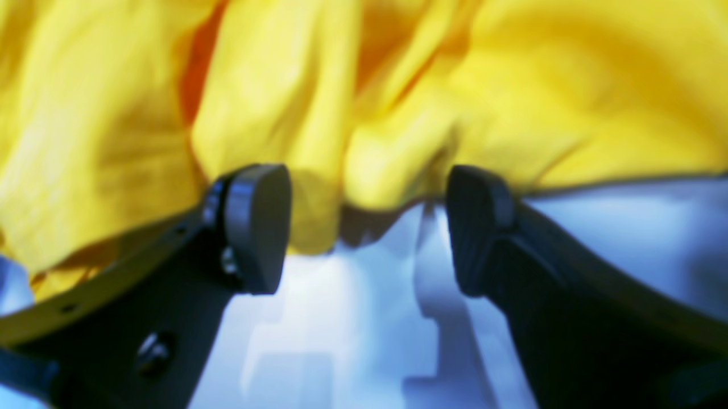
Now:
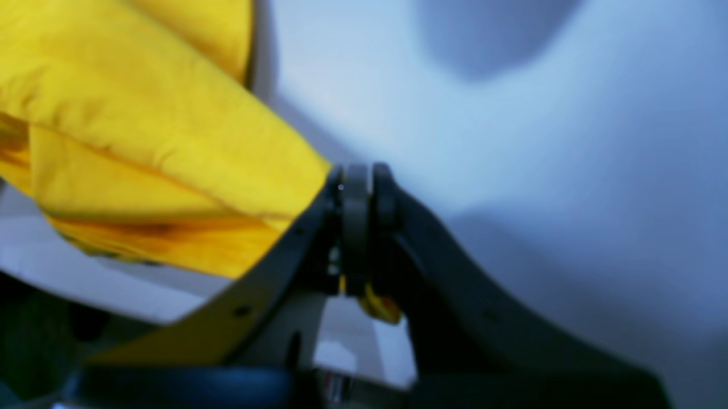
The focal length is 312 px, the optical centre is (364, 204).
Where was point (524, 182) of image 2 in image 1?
out of view
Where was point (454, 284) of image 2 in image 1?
on the gripper
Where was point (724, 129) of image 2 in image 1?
out of view
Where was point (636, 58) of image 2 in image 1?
out of view
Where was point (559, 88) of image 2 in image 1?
out of view
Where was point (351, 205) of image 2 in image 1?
moved
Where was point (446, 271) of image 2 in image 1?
on the gripper
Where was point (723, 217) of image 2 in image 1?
out of view
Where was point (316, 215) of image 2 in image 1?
on the gripper
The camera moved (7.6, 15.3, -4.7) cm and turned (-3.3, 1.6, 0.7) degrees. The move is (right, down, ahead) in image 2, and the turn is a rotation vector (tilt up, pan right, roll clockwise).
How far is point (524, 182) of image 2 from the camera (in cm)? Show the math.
In image 1: out of view, so can't triangulate
Depth by eye ≈ 15.4 cm
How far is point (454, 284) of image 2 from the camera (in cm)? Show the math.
In image 1: it moves with the camera, so can't triangulate
Depth by eye ≈ 6.4 cm
